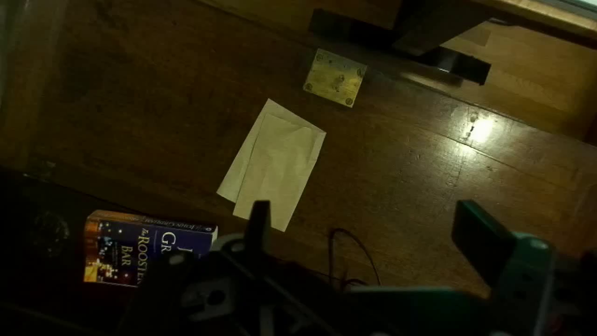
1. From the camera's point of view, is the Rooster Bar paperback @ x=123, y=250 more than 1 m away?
No.
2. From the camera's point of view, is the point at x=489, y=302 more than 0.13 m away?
No.
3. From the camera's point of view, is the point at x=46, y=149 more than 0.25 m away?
Yes.
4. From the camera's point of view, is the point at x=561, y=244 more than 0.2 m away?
Yes.
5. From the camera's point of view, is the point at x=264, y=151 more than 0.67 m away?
No.
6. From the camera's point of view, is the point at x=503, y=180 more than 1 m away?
No.
